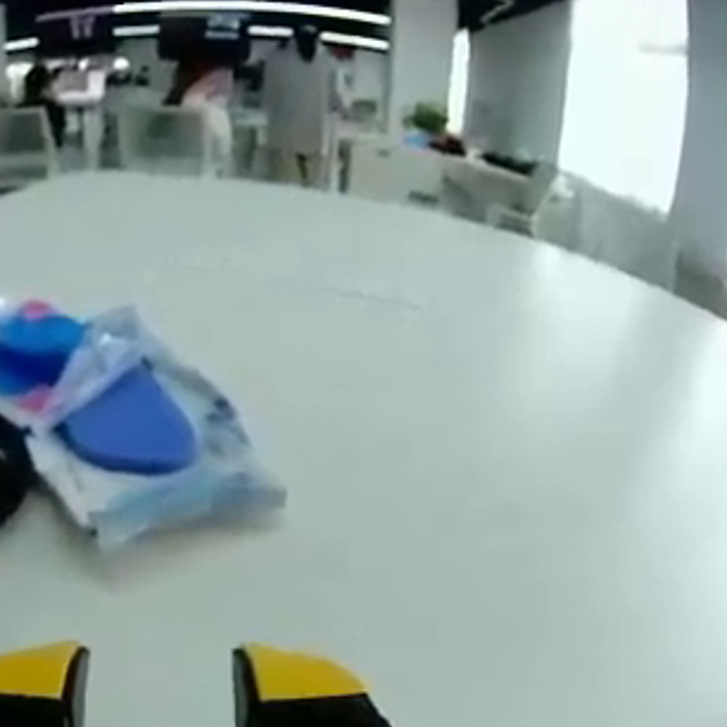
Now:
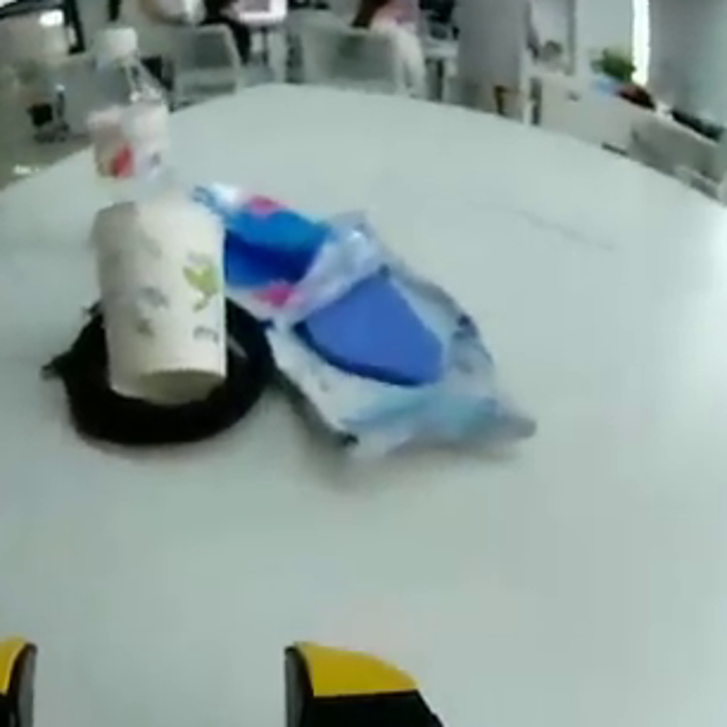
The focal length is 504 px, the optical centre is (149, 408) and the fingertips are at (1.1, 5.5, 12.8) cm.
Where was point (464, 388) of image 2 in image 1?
[214, 469]
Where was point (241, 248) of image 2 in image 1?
[7, 357]
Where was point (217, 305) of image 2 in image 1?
out of view
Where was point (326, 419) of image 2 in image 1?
[76, 516]
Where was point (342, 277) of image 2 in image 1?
[97, 377]
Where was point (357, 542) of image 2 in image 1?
[116, 622]
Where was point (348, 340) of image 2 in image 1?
[104, 437]
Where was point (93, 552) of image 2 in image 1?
out of view
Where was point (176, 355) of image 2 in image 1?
out of view
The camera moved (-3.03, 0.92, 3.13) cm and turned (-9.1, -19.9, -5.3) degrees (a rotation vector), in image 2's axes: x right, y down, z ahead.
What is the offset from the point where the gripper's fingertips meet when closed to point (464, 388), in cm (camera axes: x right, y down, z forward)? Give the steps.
In image 1: (214, 469)
Lens distortion: too large to triangulate
Estimated depth ≈ 21.5 cm
Right of the camera ≈ 15.7 cm
Down from the camera ≈ -1.0 cm
From the fingertips = (right, down, depth) − fingertips = (15.7, -1.0, 21.5) − (1.1, 5.5, 12.8) = (14.6, -6.5, 8.7) cm
Between the fingers? no
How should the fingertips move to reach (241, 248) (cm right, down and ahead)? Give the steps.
In image 1: (7, 357)
Lens distortion: too large to triangulate
Estimated depth ≈ 30.4 cm
Right of the camera ≈ 5.8 cm
Down from the camera ≈ -10.2 cm
From the fingertips = (right, down, depth) − fingertips = (5.8, -10.2, 30.4) − (1.1, 5.5, 12.8) = (4.7, -15.7, 17.6) cm
Between the fingers? no
